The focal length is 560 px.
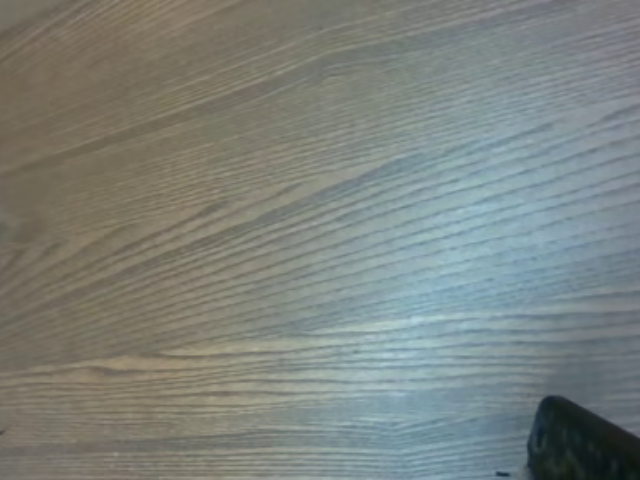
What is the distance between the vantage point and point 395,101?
1.441ft

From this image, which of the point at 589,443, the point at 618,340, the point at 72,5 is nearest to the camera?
the point at 589,443

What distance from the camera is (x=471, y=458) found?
399 millimetres

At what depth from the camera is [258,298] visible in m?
0.458

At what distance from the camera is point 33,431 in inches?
20.29

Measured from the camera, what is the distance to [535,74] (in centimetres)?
41.0

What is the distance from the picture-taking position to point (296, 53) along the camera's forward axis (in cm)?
46.9

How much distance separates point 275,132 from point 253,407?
22.8 cm

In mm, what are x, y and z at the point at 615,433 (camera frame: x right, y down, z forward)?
(41, 27, 84)

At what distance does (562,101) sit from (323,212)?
0.189 m

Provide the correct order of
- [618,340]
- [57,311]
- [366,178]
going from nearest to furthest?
[618,340] → [366,178] → [57,311]

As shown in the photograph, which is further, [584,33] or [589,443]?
[584,33]

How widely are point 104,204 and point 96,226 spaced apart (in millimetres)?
23

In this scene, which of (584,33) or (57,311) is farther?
(57,311)

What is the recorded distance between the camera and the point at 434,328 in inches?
16.31

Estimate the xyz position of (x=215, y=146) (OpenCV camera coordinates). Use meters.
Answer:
(-0.093, -0.084, 0.484)

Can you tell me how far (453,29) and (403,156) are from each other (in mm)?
104

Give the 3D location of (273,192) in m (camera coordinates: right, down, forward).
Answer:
(-0.039, -0.040, 0.463)

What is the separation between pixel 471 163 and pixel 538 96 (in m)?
0.065

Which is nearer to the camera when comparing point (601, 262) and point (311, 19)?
point (601, 262)

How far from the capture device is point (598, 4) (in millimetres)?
402

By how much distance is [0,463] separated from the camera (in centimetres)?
52.4

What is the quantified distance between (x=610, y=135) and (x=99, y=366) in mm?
454
